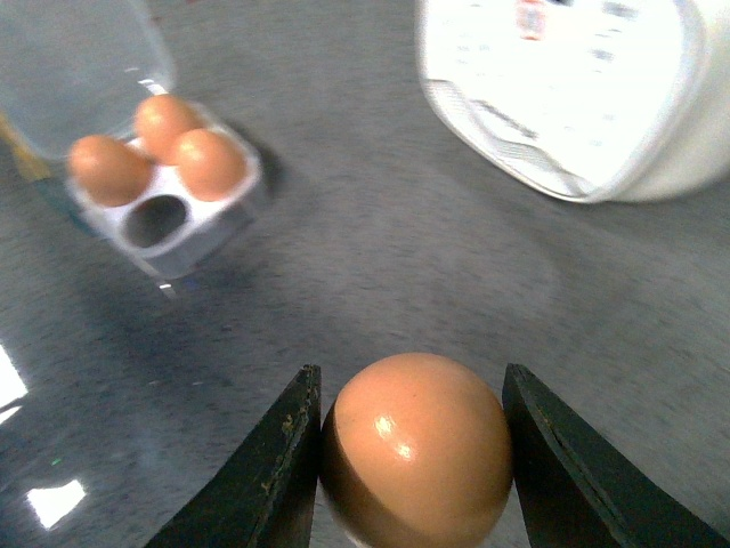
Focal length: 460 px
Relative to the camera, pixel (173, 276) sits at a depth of 11.4 inches.
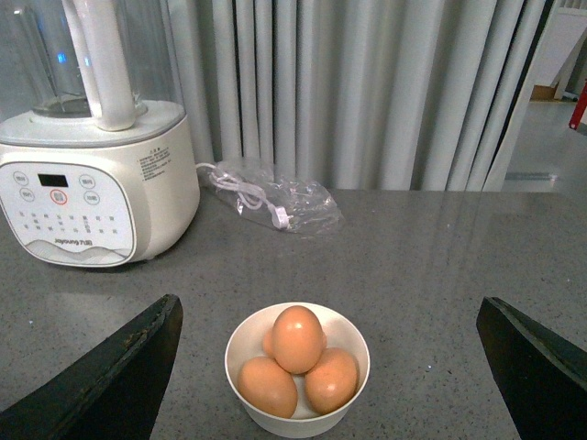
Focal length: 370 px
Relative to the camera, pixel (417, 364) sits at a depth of 13.8 inches.
